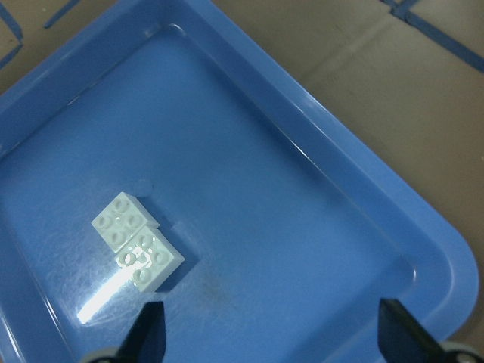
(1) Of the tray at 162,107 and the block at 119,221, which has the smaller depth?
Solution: the block
